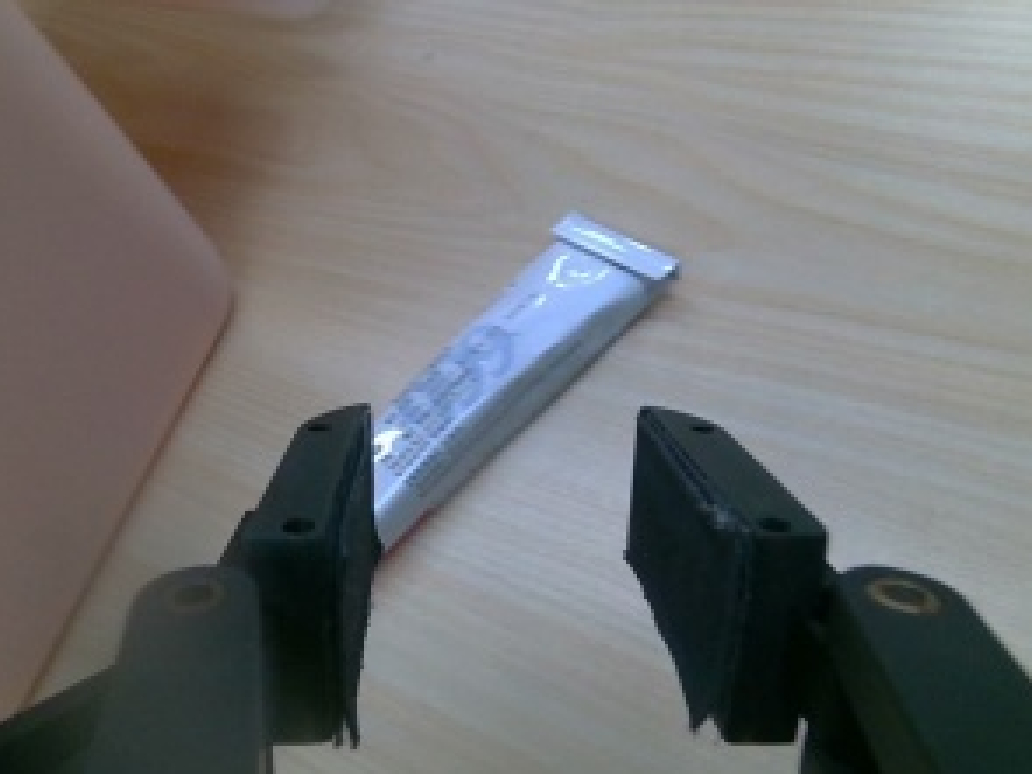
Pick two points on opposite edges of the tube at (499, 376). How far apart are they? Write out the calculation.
True size ≈ 2.7 cm
Endpoints: (456, 336), (538, 412)
Size in pixels = √((538 - 456)² + (412 - 336)²) = 112 px
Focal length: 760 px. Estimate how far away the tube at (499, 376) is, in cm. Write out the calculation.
Distance = focal length × true size / size in pixels = 760 × 2.7 / 112 = 18.3 cm
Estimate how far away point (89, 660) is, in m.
0.192
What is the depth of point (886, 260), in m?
0.184
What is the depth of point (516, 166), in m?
0.219
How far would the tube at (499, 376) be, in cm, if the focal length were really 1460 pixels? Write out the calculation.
Distance = focal length × true size / size in pixels = 1460 × 2.7 / 112 = 35.2 cm
